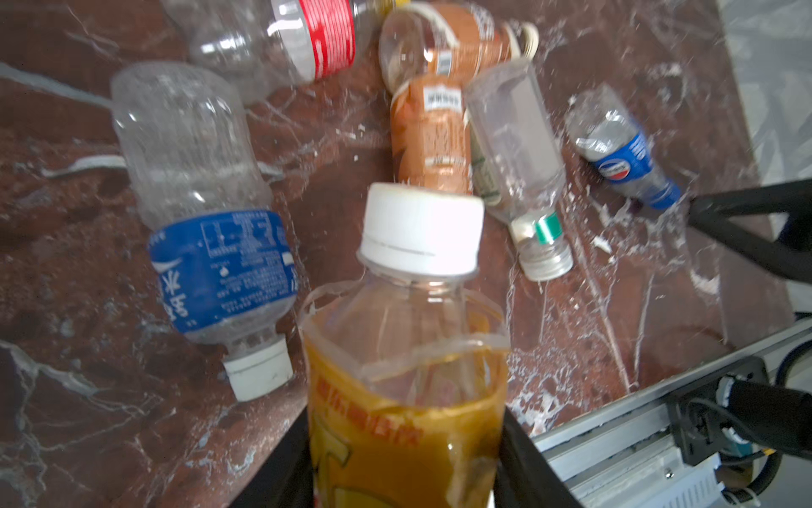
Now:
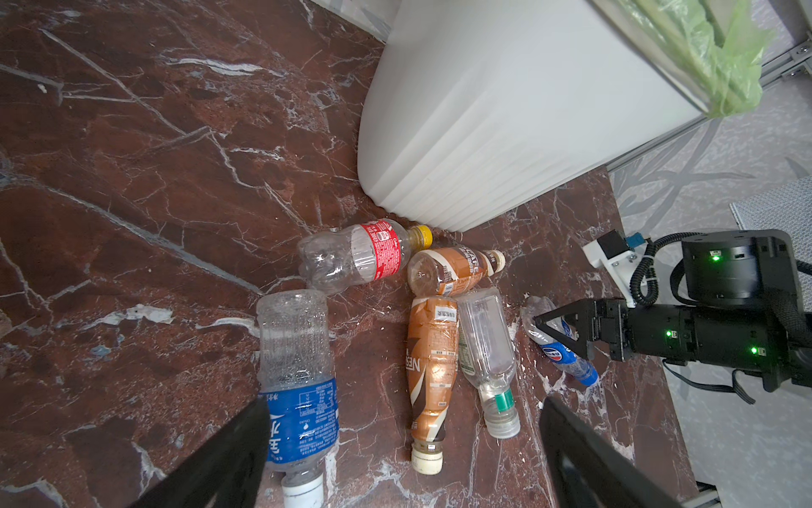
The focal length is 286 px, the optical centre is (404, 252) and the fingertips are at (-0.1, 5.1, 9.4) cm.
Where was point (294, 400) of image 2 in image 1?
[195, 236]
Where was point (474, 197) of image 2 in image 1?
out of view
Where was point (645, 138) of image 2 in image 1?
out of view
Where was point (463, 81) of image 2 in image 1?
out of view
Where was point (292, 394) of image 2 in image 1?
[190, 227]
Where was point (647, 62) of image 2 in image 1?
out of view
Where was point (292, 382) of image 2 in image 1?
[189, 212]
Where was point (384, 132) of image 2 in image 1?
out of view
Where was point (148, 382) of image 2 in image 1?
out of view
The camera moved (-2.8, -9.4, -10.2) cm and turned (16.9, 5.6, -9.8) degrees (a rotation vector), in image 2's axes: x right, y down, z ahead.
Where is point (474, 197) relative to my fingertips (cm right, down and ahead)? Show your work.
In image 1: out of view, so can't triangulate
Depth by eye ≈ 32.0 cm
Right of the camera ≈ 7.8 cm
Down from the camera ≈ -5.9 cm
Offset = (right, down, depth) − fingertips = (7.8, -5.9, 32.0) − (-0.1, 5.1, 9.4) = (7.9, -11.0, 22.6) cm
Would closing now pinch that exact spot? no
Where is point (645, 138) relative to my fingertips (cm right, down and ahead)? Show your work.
In image 1: out of view, so can't triangulate
Depth by eye ≈ 22.5 cm
Right of the camera ≈ 19.0 cm
Down from the camera ≈ -8.5 cm
Offset = (right, down, depth) − fingertips = (19.0, -8.5, 22.5) − (-0.1, 5.1, 9.4) = (19.1, -13.6, 13.1) cm
Would closing now pinch that exact spot? no
